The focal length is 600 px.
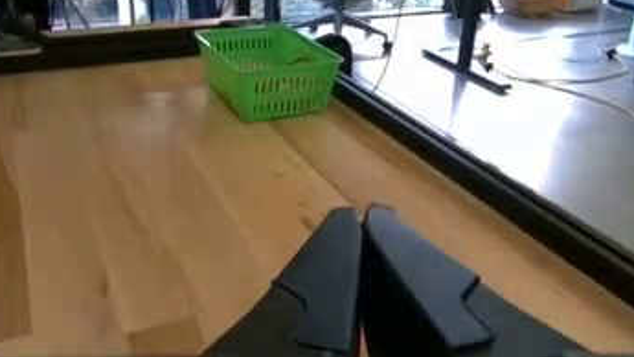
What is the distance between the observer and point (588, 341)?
335 mm

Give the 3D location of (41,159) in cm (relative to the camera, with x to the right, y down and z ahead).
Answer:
(-22.8, -1.6, 48.8)

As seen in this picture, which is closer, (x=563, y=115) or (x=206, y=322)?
(x=206, y=322)

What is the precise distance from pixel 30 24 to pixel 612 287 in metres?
0.692

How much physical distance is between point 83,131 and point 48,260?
0.650 feet

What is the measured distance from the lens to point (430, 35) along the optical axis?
3.885 m

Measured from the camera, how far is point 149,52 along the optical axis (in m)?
0.737

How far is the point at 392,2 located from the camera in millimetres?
3949

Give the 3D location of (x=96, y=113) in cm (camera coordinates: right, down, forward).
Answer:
(-21.7, -6.5, 58.0)

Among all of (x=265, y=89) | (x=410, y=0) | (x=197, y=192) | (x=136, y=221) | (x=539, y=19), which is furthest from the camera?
(x=539, y=19)

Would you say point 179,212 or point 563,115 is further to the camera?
point 563,115

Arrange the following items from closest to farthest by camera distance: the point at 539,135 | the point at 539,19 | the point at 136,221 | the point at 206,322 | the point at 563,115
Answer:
1. the point at 206,322
2. the point at 136,221
3. the point at 539,135
4. the point at 563,115
5. the point at 539,19

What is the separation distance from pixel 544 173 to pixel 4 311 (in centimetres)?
229.9

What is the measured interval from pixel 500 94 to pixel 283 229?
9.612 feet

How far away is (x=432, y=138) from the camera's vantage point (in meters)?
0.518

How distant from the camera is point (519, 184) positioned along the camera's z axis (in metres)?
0.454

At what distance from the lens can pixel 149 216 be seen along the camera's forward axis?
1.381ft

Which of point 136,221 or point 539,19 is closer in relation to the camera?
point 136,221

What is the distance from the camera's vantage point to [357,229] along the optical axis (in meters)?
0.093

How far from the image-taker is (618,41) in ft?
13.759

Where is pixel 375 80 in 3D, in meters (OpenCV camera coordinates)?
(0.321, -0.542, 3.250)

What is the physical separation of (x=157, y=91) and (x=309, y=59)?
0.169 m

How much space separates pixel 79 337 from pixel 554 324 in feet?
0.850
